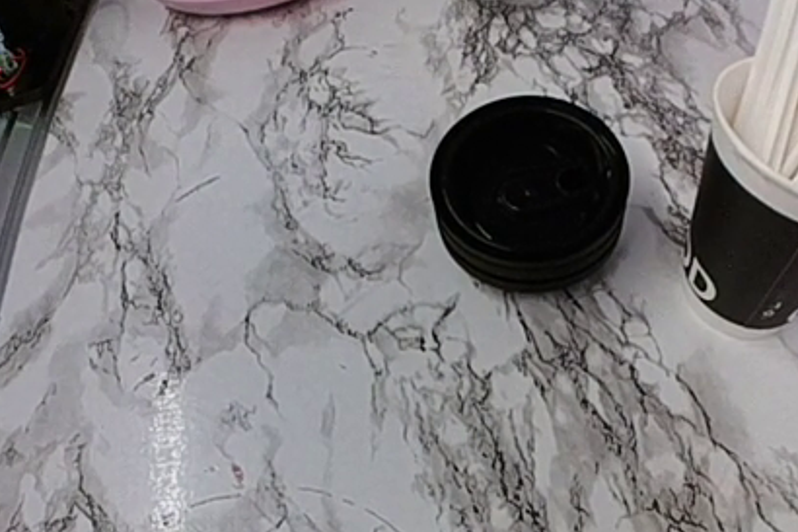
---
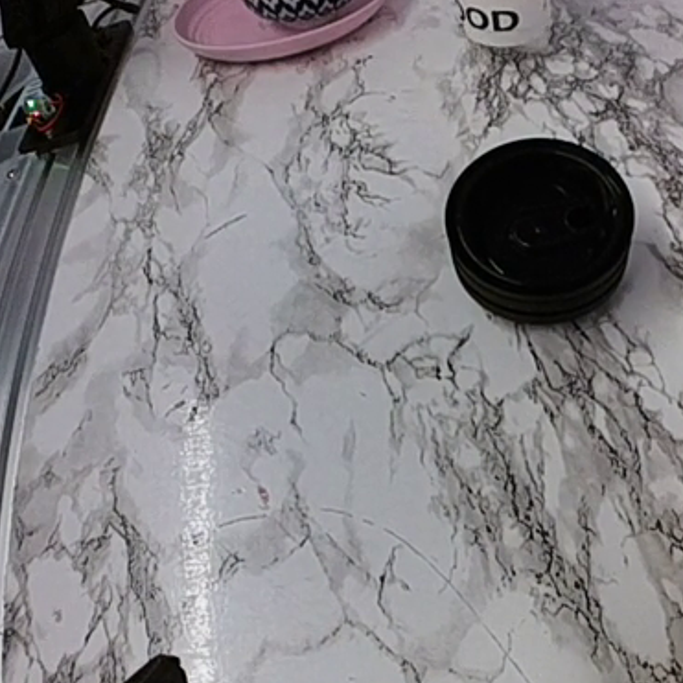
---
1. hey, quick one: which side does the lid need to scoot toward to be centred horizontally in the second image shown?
left
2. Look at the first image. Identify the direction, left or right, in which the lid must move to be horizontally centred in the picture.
left
